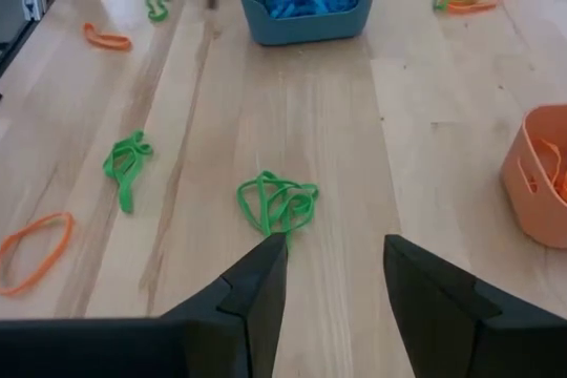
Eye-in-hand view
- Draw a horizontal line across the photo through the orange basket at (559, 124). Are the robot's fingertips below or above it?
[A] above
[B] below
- B
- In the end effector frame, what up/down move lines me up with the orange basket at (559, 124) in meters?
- Up by 0.010 metres.
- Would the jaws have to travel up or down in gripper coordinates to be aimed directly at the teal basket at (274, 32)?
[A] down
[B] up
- B
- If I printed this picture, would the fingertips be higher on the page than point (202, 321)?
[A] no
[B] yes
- B
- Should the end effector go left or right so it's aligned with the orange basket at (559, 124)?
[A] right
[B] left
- A
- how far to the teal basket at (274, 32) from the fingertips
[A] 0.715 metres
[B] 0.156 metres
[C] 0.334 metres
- C
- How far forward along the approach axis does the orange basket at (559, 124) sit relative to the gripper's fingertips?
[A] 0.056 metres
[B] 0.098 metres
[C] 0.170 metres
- C
